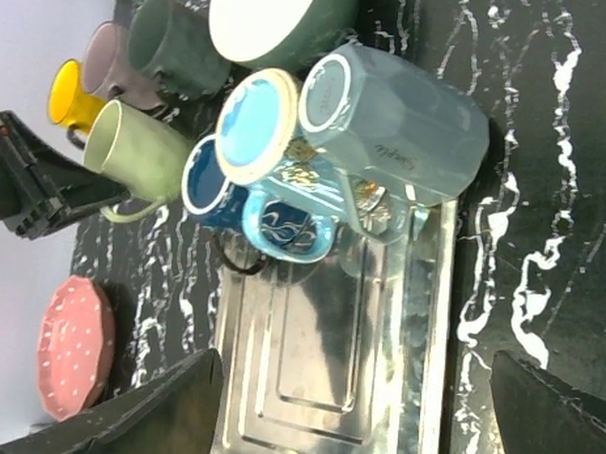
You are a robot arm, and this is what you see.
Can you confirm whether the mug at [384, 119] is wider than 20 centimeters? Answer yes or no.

No.

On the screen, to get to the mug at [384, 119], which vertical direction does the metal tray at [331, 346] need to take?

Up.

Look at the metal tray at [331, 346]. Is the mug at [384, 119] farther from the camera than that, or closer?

Closer.

